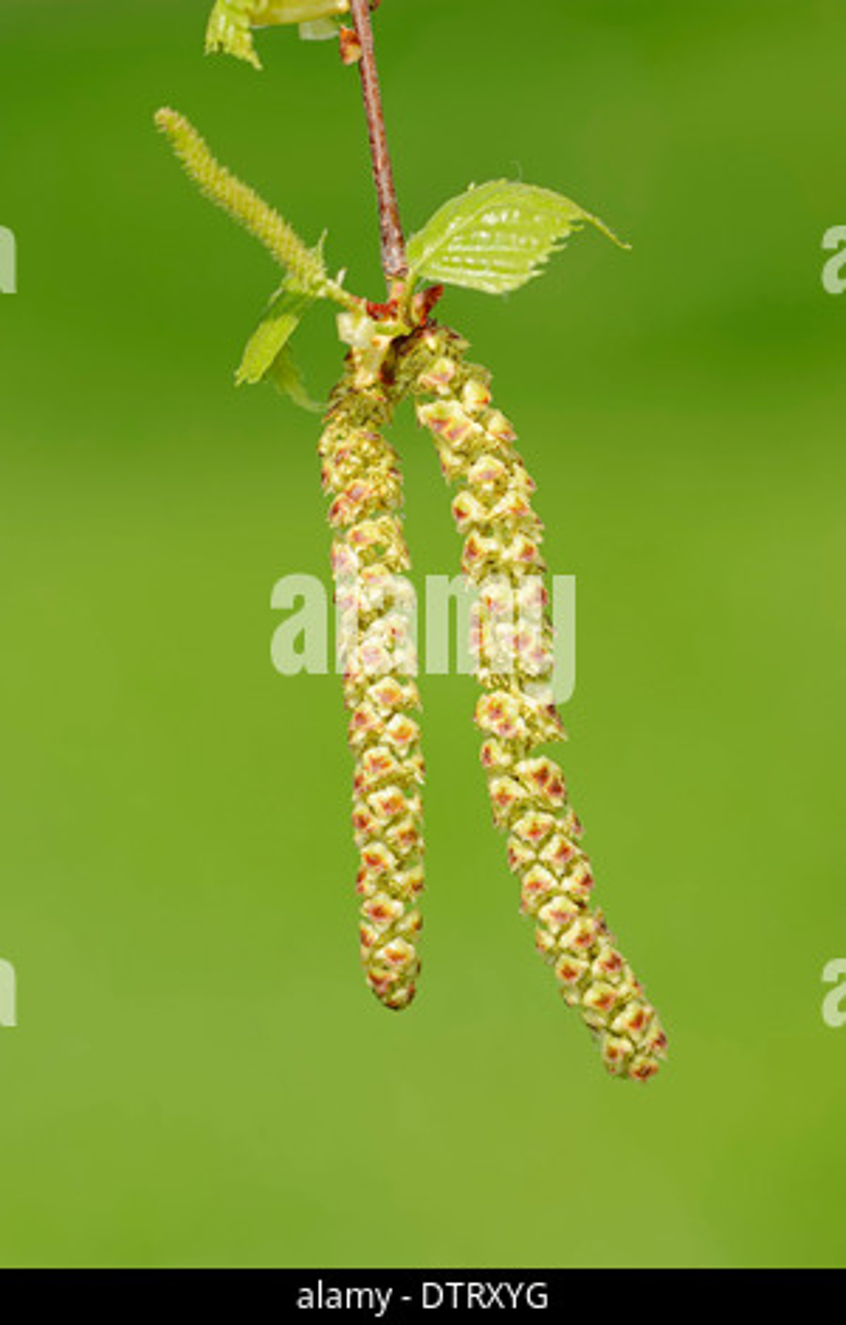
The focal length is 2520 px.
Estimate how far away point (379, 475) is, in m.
0.203
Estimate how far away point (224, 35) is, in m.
0.193
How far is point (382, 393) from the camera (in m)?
0.204
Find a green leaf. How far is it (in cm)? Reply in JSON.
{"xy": [497, 238], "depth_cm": 19.9}
